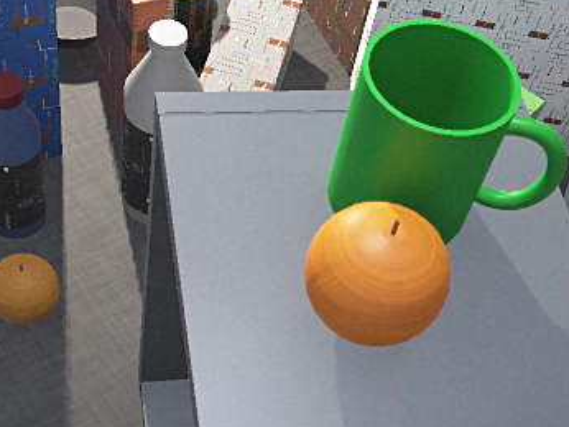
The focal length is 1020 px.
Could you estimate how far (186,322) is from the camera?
19.75 inches

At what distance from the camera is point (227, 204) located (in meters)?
0.552

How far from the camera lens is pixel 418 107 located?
1.867ft

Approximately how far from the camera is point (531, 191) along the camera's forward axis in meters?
0.537

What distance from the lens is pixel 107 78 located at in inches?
39.99

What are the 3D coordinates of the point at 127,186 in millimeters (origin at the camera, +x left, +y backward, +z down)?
(142, -927, -24)

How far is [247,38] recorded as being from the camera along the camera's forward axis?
1027 millimetres

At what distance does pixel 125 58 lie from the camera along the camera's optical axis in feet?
3.069

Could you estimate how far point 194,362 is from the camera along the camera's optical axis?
488mm

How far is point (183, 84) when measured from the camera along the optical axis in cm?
83.5
